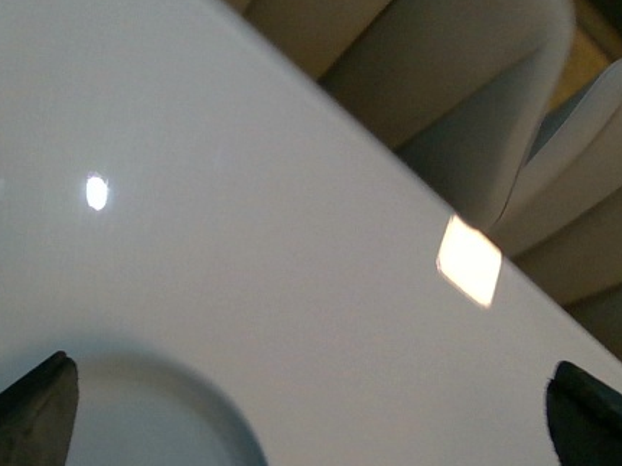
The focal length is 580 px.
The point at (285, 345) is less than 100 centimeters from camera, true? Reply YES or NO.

YES

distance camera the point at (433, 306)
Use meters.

I'd estimate 0.559 meters.

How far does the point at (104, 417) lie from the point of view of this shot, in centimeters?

32.6 centimeters.

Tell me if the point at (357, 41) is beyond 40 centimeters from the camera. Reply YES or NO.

YES

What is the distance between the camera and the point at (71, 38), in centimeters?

Maybe 44.3 centimeters.

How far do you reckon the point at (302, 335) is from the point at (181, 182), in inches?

Somewhere around 6.0 inches.

